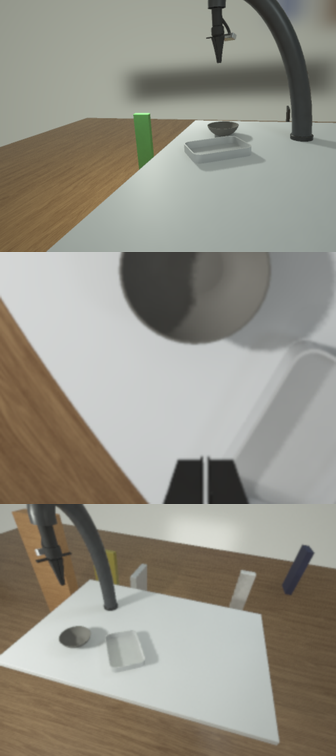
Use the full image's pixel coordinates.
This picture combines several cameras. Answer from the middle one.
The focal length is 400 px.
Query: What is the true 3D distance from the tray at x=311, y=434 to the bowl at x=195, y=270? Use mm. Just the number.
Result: 253
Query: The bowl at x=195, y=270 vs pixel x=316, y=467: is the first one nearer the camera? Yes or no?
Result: yes
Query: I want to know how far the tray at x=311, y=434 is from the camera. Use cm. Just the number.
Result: 48.8
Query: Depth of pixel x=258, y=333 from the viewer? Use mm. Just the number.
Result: 450
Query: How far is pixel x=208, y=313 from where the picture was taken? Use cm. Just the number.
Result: 43.1
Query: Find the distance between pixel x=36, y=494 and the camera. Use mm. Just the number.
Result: 1757
